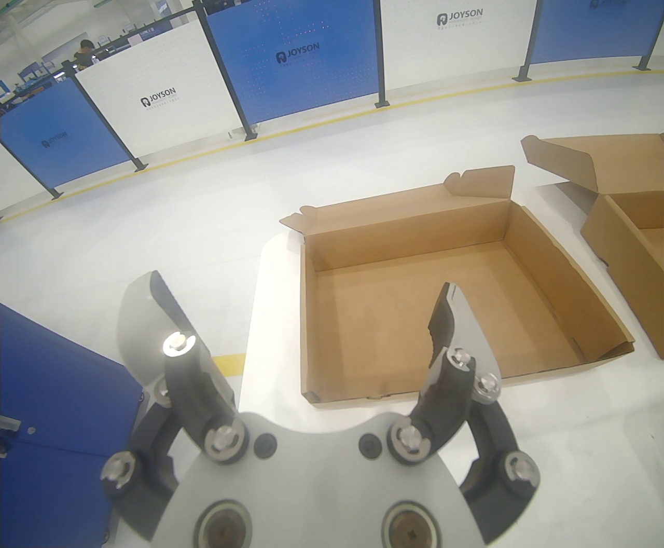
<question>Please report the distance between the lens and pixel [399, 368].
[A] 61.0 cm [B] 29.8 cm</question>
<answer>B</answer>
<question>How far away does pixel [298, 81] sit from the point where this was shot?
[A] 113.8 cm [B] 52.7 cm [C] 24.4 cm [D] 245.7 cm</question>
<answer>D</answer>
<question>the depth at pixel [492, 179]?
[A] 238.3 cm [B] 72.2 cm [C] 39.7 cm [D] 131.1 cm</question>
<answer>C</answer>
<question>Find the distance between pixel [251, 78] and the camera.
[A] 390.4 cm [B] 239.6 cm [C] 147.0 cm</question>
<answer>B</answer>
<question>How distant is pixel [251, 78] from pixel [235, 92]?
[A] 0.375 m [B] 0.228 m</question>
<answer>B</answer>
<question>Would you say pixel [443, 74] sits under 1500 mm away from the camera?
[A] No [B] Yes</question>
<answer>A</answer>
